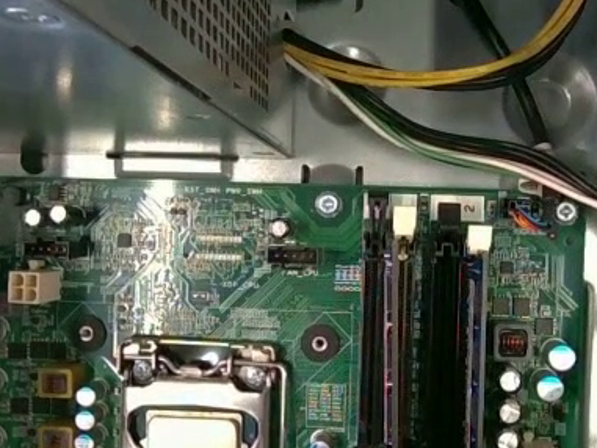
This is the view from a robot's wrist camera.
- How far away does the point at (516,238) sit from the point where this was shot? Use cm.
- roughly 18.3 cm
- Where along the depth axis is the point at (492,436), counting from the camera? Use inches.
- roughly 6.9 in
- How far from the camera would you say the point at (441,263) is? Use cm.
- roughly 17.8 cm
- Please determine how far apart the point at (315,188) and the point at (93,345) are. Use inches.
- roughly 3.4 in
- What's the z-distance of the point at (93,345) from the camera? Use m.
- roughly 0.203 m
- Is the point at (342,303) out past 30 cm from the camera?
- no
